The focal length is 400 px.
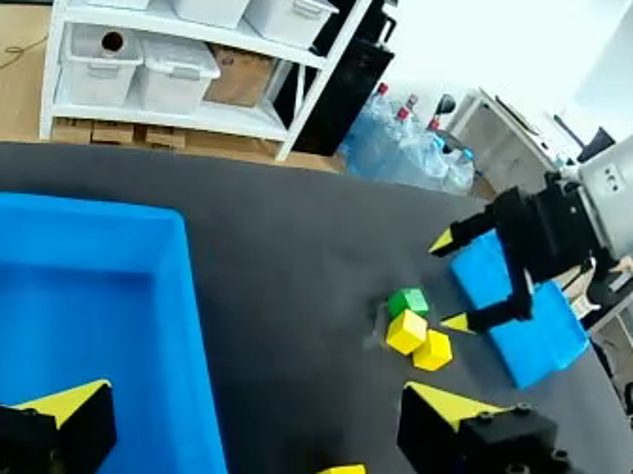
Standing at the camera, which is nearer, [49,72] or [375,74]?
[49,72]

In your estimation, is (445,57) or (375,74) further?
(445,57)

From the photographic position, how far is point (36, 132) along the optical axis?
49.73 inches

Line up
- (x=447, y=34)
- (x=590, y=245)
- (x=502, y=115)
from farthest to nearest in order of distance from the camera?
(x=502, y=115) > (x=447, y=34) > (x=590, y=245)

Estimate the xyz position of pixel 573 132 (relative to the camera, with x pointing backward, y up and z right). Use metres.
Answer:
(-3.348, 1.051, 2.675)

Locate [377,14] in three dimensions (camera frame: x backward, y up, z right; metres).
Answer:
(-1.639, 1.037, 0.320)

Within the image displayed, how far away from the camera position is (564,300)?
547 mm

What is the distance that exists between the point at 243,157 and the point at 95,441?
5.964 feet

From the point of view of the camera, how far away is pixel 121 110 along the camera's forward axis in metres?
1.356

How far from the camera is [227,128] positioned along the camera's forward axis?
165.4 centimetres

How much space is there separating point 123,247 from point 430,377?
33.3cm

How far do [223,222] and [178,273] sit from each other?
151 mm

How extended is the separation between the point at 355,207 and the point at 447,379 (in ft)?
0.852

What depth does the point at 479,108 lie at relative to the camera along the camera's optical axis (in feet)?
10.389

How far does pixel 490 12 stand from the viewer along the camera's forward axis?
7.866 ft

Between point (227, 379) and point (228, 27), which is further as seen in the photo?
point (228, 27)

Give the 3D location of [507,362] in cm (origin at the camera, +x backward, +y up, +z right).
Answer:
(-48.0, -16.6, 26.7)

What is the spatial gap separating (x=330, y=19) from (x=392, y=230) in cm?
141.7

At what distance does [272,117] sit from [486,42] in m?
1.956

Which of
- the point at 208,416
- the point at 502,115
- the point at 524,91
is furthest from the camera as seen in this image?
the point at 524,91

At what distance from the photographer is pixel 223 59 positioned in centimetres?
152.5

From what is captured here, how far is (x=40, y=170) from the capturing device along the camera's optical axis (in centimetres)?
31.8

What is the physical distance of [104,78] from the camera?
1226mm
